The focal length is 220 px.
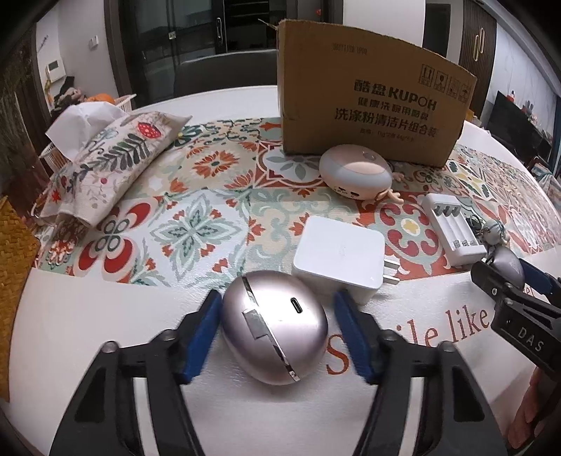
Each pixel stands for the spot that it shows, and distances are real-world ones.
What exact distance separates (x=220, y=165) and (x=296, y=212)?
10.8cm

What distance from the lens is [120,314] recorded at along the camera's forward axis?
118 mm

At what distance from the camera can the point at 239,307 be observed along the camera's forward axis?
0.314ft

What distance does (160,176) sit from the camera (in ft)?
0.711

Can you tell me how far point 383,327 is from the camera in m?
0.114

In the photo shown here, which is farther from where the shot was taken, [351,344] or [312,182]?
[312,182]

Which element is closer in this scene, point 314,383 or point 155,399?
point 155,399

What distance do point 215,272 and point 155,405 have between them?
0.104 m

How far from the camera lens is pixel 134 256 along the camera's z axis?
0.490 feet

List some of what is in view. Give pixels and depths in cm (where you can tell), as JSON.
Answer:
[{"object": "round pink-white gadget", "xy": [356, 170], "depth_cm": 16.4}, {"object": "pinkish silver egg-shaped case", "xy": [275, 324], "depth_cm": 8.9}, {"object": "woven yellow mat", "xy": [14, 260]}, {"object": "white charger block", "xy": [338, 260], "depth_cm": 11.9}, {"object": "patterned tissue pouch", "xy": [105, 165], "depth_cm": 16.0}]

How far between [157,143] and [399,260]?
0.949ft

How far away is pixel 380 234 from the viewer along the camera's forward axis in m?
0.130

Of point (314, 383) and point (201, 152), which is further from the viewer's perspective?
point (201, 152)

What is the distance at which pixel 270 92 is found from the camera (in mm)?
429

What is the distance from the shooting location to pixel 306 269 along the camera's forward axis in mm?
116

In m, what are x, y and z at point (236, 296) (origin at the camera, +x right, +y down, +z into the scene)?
(-0.020, 0.028, 0.100)

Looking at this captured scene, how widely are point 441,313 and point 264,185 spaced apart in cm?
18.5

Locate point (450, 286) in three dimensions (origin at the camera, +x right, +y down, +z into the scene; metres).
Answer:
(0.135, 0.038, 0.126)
